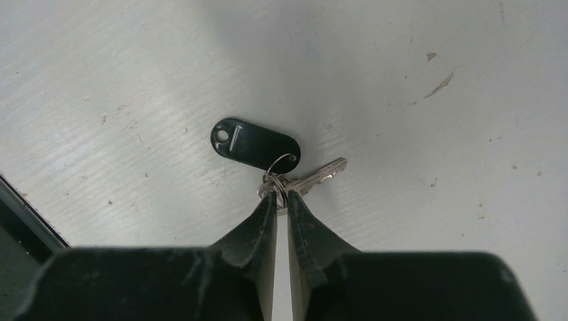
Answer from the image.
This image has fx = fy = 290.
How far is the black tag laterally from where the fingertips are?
Approximately 2 centimetres to the left.
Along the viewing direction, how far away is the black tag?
The depth is 15 centimetres.
